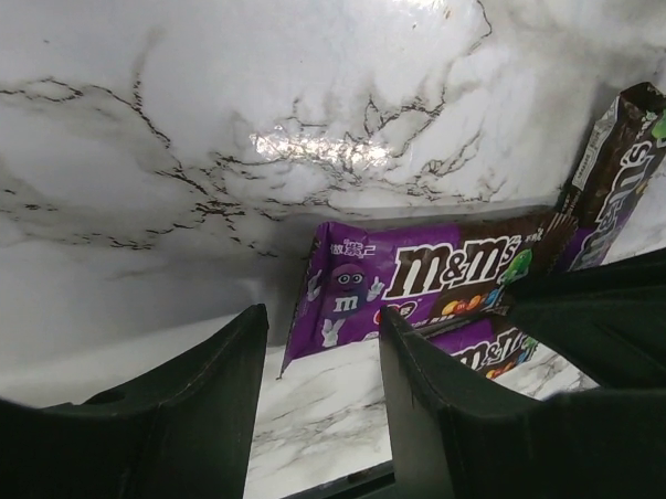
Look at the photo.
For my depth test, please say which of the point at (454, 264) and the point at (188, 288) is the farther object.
the point at (454, 264)
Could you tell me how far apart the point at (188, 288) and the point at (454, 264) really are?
102 mm
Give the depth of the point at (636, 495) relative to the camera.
29 mm
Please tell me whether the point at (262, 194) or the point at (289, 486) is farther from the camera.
the point at (289, 486)
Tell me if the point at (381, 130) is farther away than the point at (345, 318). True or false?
false
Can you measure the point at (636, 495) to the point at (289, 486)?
246 mm
